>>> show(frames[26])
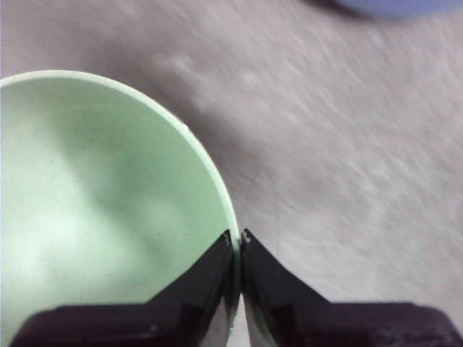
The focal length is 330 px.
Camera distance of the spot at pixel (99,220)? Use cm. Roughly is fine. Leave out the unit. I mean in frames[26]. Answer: 16
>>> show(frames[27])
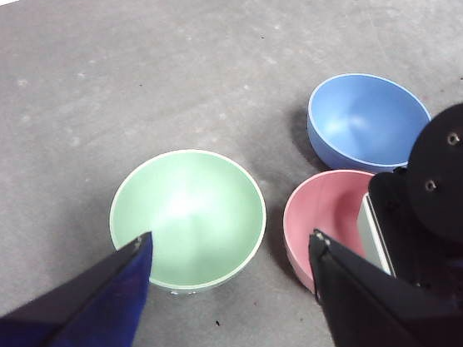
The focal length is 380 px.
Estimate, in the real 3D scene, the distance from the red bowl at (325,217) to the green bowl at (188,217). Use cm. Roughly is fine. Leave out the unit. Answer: 16
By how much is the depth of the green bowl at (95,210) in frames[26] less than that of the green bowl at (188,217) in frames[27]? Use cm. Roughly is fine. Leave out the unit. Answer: 27
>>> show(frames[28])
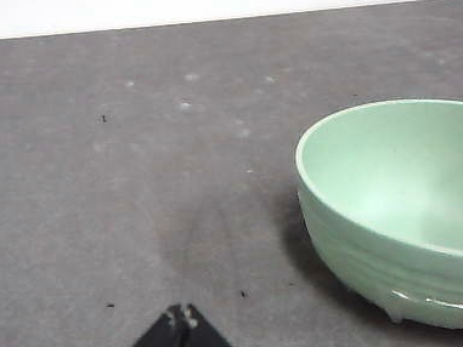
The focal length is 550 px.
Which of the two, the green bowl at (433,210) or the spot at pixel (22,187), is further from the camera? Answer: spot at pixel (22,187)
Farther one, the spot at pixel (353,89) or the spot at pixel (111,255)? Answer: spot at pixel (353,89)
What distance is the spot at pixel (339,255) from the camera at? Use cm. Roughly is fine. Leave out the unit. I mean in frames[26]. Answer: 20
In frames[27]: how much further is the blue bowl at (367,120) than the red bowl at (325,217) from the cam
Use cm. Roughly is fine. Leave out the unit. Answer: 8
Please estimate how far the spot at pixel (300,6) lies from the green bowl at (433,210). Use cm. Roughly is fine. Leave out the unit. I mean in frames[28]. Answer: 52
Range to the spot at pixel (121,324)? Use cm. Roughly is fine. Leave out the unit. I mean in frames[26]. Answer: 5
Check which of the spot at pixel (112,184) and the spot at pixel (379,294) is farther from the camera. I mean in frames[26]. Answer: spot at pixel (379,294)
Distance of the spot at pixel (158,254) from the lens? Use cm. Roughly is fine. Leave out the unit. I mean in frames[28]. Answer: 33
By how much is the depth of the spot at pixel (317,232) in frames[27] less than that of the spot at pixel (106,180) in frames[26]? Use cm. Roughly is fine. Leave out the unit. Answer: 3
